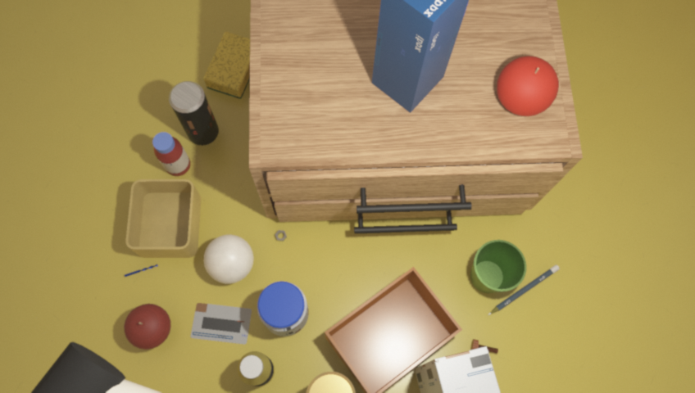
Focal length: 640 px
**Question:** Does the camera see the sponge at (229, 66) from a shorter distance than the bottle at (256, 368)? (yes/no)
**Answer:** No

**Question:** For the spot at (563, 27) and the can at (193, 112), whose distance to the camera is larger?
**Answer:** The spot at (563, 27)

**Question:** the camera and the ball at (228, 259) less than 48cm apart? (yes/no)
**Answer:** No

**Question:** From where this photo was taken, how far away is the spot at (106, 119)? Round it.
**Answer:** Approximately 108cm

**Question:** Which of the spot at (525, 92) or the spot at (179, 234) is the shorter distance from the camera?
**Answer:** The spot at (525, 92)

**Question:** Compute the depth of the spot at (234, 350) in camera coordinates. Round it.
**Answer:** Approximately 97cm

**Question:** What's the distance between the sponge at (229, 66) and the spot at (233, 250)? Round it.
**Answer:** Approximately 33cm

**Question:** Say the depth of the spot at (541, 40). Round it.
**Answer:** Approximately 88cm

